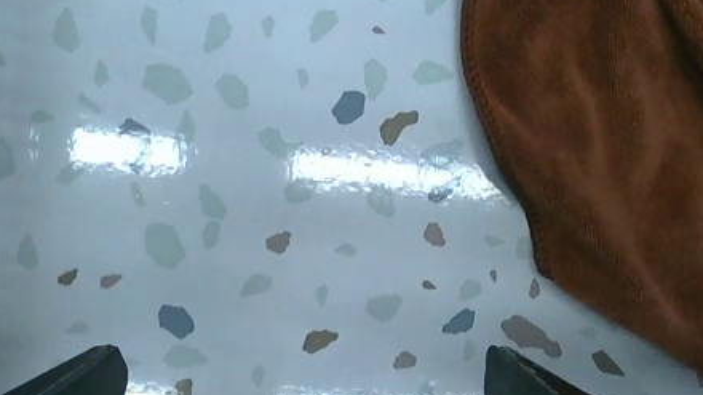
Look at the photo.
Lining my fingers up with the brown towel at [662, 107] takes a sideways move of 5.9 inches to the right.
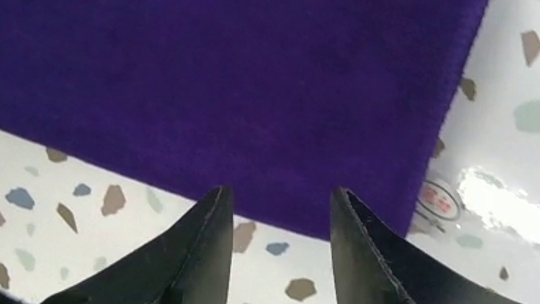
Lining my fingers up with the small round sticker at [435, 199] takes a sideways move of 2.7 inches to the right.
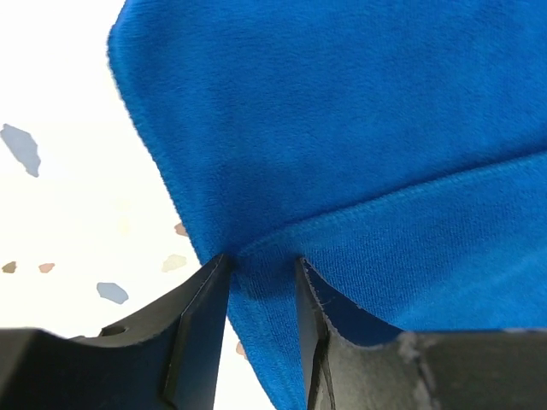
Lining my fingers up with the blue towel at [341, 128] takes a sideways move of 1.3 inches to the right.
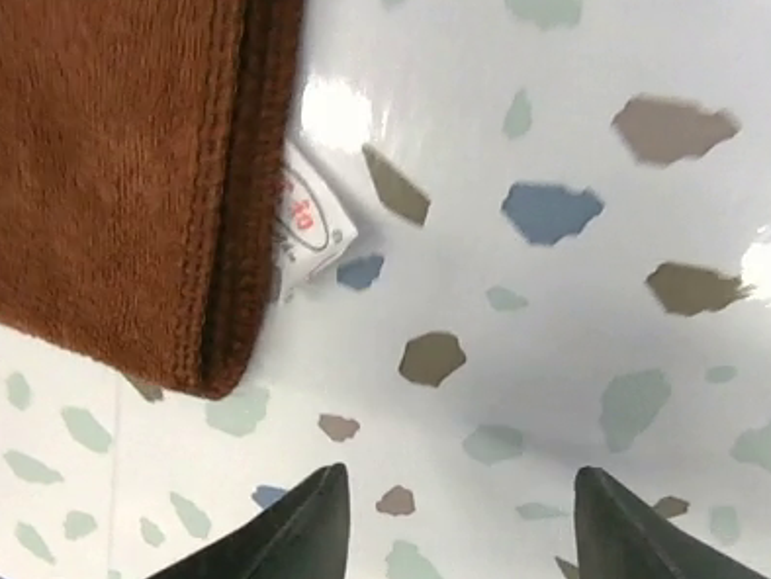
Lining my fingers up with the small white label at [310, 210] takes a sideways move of 1.2 inches to the left.
